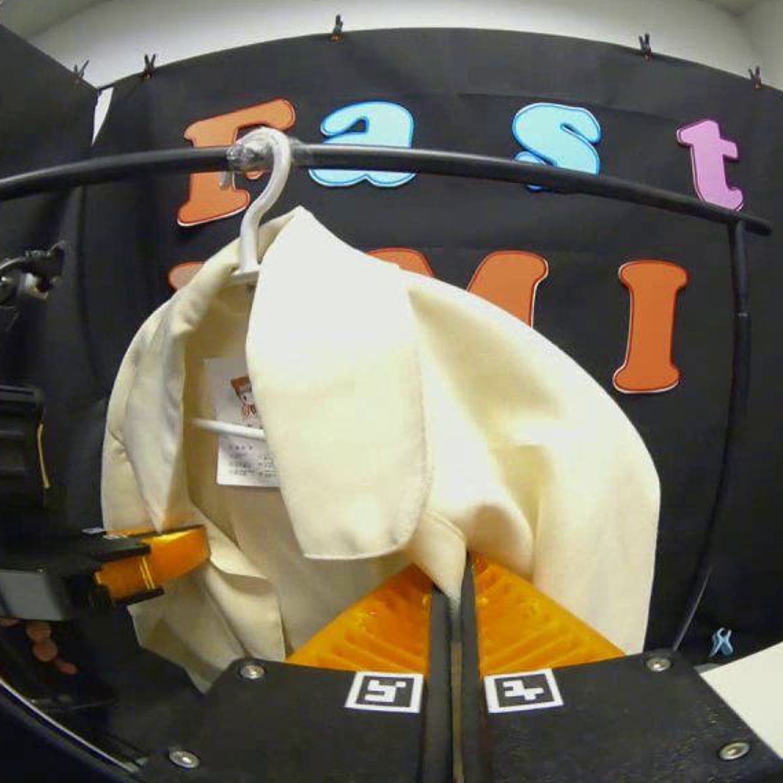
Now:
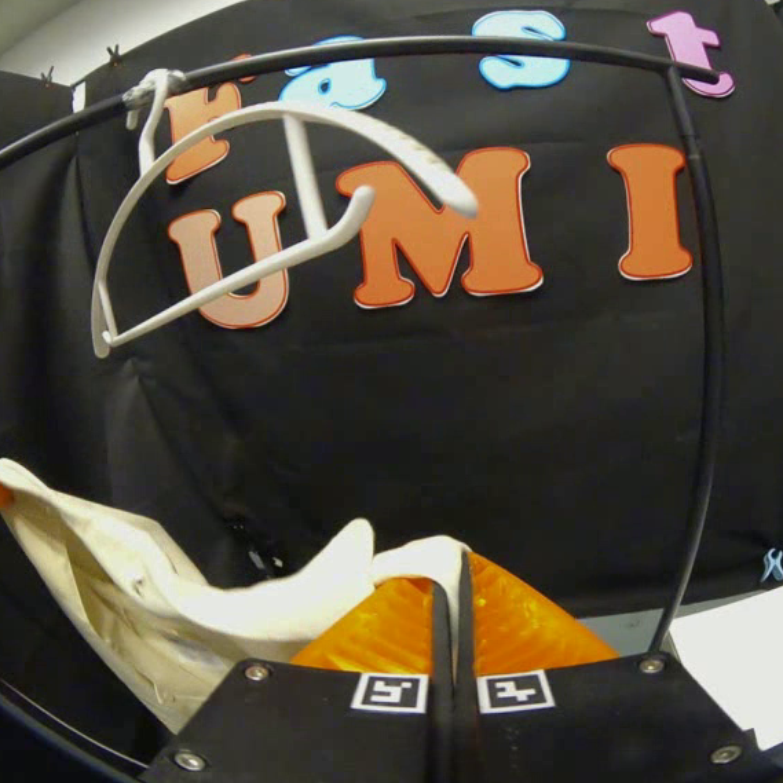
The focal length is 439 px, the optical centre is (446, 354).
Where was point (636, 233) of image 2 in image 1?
[633, 348]
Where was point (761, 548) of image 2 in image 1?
[711, 628]
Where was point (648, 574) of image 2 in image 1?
hidden
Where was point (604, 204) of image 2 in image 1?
[608, 317]
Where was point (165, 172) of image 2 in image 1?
[178, 213]
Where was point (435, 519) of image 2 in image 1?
hidden
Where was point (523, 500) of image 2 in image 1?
hidden
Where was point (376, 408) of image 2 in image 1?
hidden
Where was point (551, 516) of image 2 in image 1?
hidden
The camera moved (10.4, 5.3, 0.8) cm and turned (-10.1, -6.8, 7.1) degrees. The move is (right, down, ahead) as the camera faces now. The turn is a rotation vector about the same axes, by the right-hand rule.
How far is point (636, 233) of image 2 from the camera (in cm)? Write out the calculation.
Match in image 1: (633, 348)
Lens distortion: too large to triangulate
Depth by eye ≈ 79.5 cm
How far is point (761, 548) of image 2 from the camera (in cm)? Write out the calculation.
Match in image 1: (711, 628)
Lens distortion: too large to triangulate
Depth by eye ≈ 106.3 cm
